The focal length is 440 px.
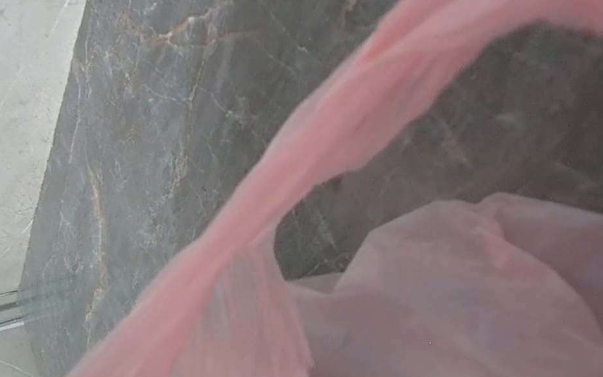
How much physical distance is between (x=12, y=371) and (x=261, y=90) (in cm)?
58.5

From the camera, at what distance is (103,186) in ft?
0.856

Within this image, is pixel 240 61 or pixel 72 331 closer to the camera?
pixel 240 61

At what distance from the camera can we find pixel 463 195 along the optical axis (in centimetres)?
10.5

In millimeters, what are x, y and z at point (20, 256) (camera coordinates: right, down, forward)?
(-329, 75, 489)

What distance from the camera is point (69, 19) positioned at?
280 millimetres

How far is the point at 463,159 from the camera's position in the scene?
0.345 ft

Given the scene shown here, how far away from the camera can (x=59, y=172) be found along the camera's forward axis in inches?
12.46

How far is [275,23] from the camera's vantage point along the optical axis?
144 millimetres

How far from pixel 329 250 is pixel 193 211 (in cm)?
7.9

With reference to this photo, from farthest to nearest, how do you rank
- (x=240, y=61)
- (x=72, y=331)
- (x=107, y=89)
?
(x=72, y=331), (x=107, y=89), (x=240, y=61)

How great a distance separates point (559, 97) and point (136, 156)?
19.2 centimetres

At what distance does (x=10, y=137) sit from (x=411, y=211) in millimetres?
346

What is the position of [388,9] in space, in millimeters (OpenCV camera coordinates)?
(22, -42, 115)

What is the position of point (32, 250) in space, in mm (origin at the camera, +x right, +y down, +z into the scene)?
(-263, 57, 409)

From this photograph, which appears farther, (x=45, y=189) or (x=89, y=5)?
(x=45, y=189)

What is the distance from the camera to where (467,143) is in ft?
0.342

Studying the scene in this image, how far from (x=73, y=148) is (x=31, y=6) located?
0.082 m

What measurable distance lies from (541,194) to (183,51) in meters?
0.144

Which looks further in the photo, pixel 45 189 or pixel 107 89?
pixel 45 189

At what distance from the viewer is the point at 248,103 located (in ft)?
0.517

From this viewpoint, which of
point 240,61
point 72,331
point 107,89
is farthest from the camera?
point 72,331

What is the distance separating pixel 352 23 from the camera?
0.123 meters
